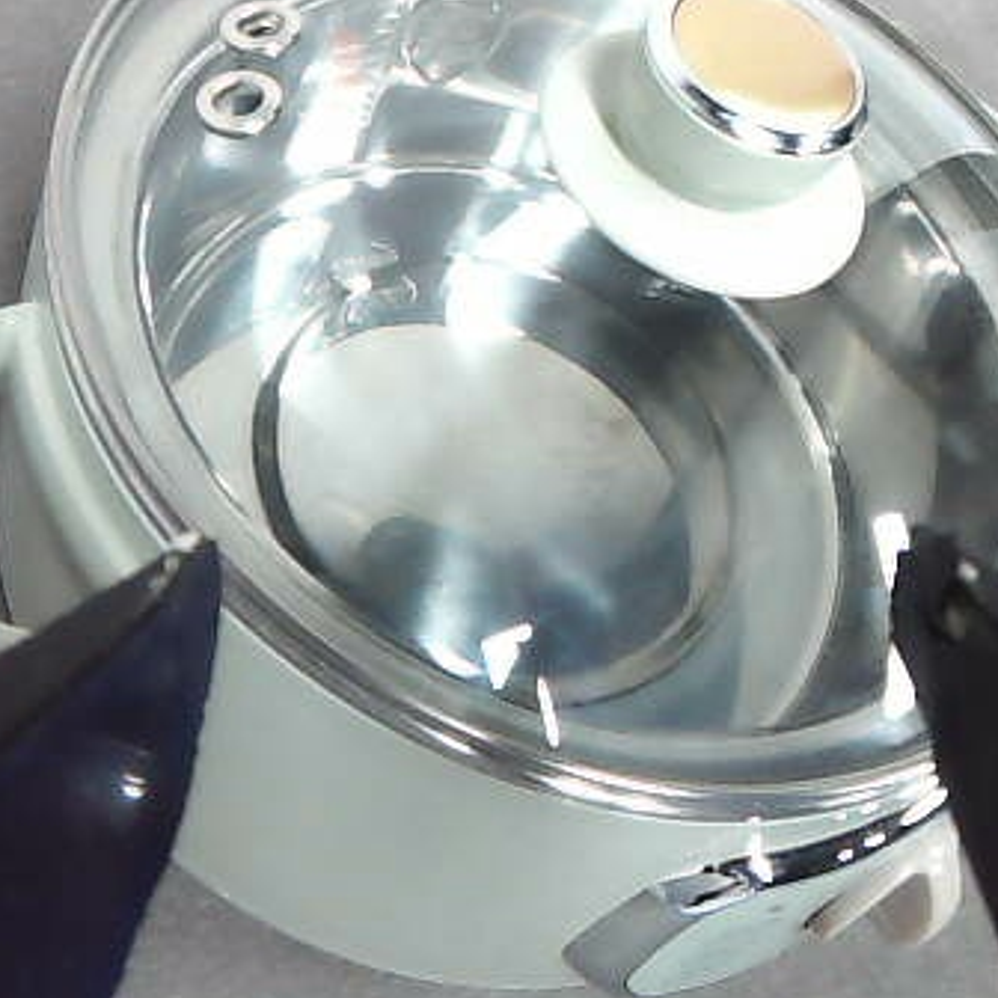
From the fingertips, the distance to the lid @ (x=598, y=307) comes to two hundred eighty-one millimetres.
